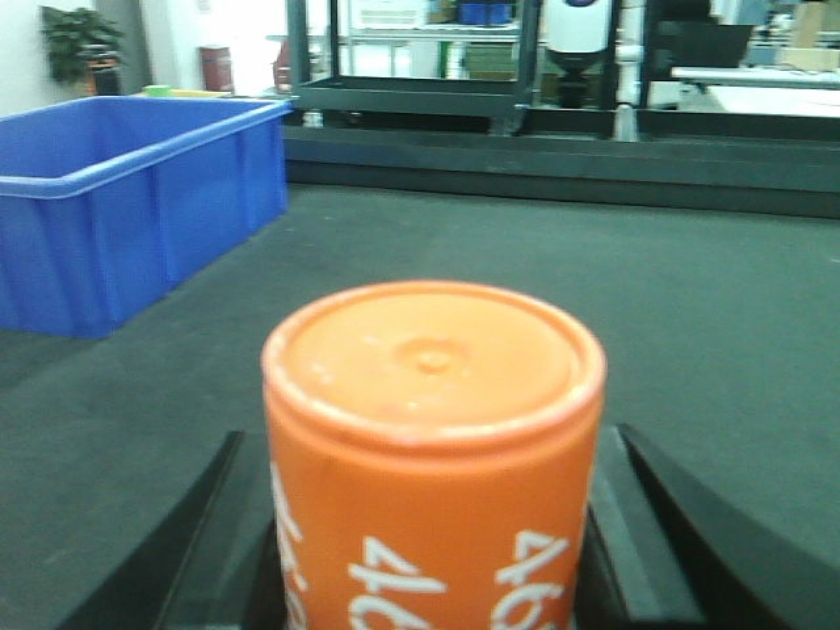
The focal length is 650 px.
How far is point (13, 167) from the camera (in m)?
0.881
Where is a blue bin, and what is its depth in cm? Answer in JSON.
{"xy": [126, 190], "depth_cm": 66.4}
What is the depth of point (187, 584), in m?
0.076
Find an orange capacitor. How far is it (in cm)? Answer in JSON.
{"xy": [433, 406], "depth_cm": 7.5}
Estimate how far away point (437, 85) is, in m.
1.839
